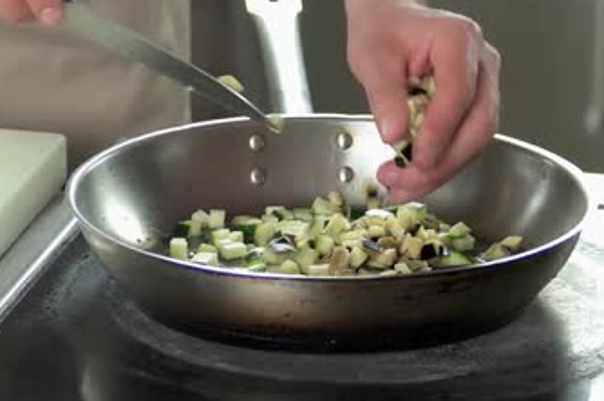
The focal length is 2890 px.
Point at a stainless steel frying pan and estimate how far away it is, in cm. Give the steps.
Pixel: (295, 176)
Edges: (78, 219), (570, 248)
Size in pixels = sqrt((570 - 78)**2 + (248 - 219)**2) = 493 px
Actual size ~ 28.5 cm
Distance from the camera = focal length * actual size / size in pixels = 2890 * 28.5 / 493 = 167.1 cm
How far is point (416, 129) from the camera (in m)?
1.639
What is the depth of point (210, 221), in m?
1.707
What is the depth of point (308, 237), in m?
1.648
